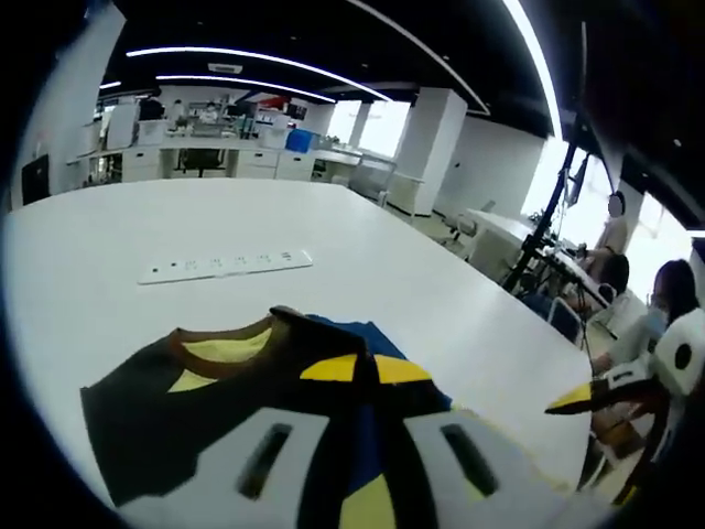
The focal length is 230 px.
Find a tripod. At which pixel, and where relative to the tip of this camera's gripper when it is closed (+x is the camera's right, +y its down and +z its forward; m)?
(531, 245), offset (0.585, -0.100, 0.526)

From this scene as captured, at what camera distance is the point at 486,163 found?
411.6 centimetres

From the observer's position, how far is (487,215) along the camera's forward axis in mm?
2214

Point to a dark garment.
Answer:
(165, 413)

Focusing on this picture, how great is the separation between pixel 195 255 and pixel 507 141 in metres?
5.309

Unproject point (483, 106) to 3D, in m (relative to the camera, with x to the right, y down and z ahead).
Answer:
(2.393, -3.049, 3.430)

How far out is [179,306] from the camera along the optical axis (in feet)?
0.713

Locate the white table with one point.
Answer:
(132, 220)

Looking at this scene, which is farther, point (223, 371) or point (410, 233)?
point (410, 233)

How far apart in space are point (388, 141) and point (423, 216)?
2.250 m

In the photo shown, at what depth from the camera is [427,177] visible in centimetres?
409.7

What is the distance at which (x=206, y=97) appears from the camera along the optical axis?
13.515ft

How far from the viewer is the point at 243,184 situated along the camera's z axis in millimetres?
705

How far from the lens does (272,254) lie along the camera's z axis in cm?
38.8

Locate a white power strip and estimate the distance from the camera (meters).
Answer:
[226, 265], 0.319 meters

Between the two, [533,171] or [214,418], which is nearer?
[214,418]

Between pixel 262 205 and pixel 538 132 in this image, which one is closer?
pixel 262 205

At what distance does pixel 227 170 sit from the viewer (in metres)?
2.205

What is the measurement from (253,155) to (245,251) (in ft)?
6.395

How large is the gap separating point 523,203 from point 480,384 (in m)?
4.720

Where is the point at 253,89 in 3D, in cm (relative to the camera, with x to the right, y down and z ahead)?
(-311.5, -485.2, 478.7)
